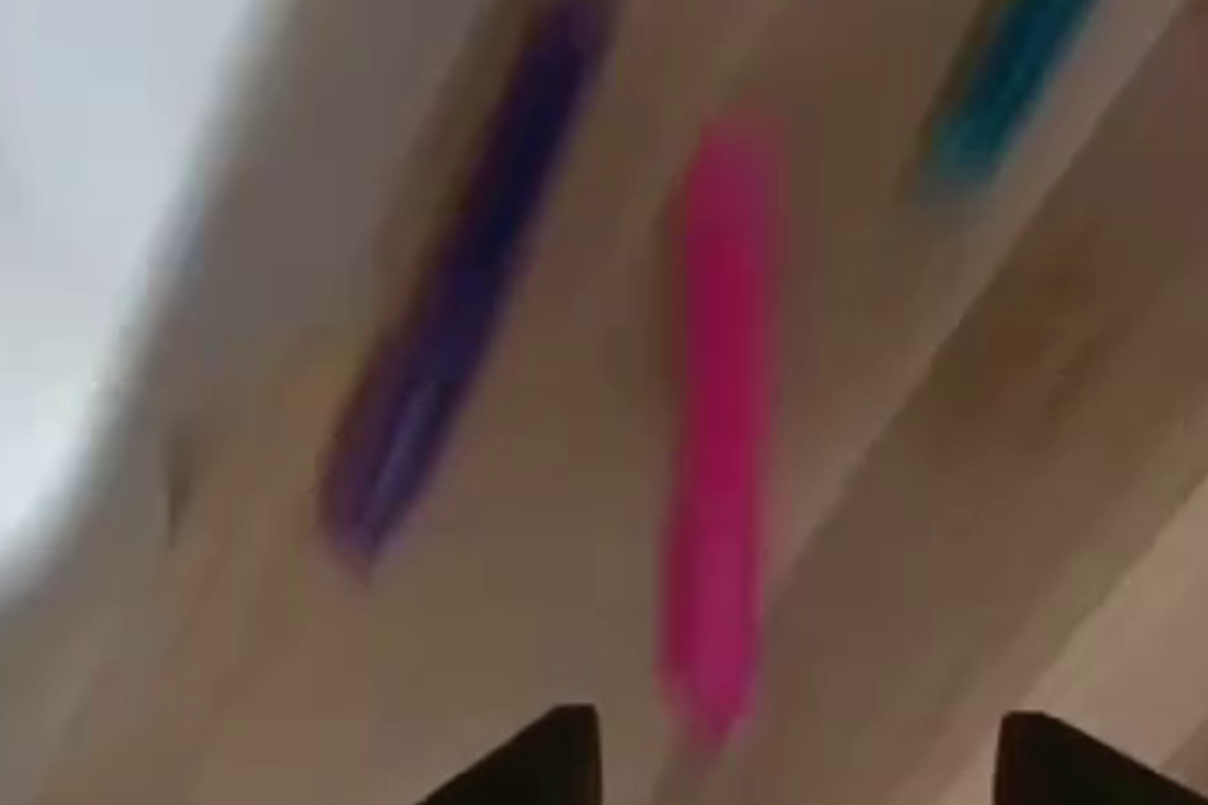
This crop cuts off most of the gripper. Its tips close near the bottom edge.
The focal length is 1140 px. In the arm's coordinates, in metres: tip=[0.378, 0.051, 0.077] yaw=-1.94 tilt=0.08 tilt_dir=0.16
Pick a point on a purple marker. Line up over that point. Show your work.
Purple marker: at (456, 267)
Spot straight below the gripper: (801, 567)
Gap right in the image ≈ -0.051 m
Gap up in the image ≈ 0.046 m
Image right, in the arm's axes = (cos(yaw), sin(yaw)) = (cos(-1.94), sin(-1.94)) = (-0.361, -0.933)
Image up, in the arm's axes = (-sin(yaw), cos(yaw)) = (0.933, -0.361)
Move = gap right × image right + gap up × image up = -0.051 × (-0.361, -0.933) + 0.046 × (0.933, -0.361) = (0.061, 0.031) m
New position = tip + move = (0.378, 0.051) + (0.061, 0.031) = (0.439, 0.082) m
Length of the move = √(0.061² + 0.031²) = 0.068 m
Already lined up (within 0.02 m)? 0.068 ≥ 0.02, so no
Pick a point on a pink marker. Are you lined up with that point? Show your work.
Pink marker: at (723, 425)
Spot straight below the gripper: (801, 567)
Gap right in the image ≈ -0.012 m
Gap up in the image ≈ 0.023 m
Image right, in the arm's axes = (cos(yaw), sin(yaw)) = (cos(-1.94), sin(-1.94)) = (-0.361, -0.933)
Image up, in the arm's axes = (-sin(yaw), cos(yaw)) = (0.933, -0.361)
Move = gap right × image right + gap up × image up = -0.012 × (-0.361, -0.933) + 0.023 × (0.933, -0.361) = (0.026, 0.003) m
New position = tip + move = (0.378, 0.051) + (0.026, 0.003) = (0.404, 0.054) m
Length of the move = √(0.026² + 0.003²) = 0.026 m
Lined up (within 0.02 m)? 0.026 ≥ 0.02, so no
